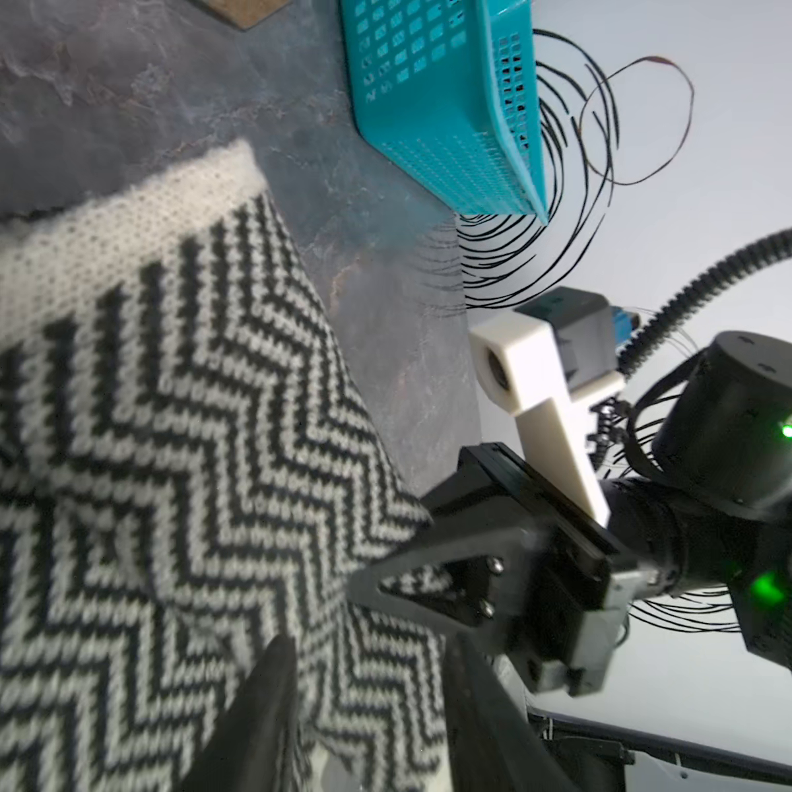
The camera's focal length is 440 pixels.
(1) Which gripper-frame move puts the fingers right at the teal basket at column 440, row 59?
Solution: Right: 1.7 inches, up: 5.5 inches, forward: 10.3 inches
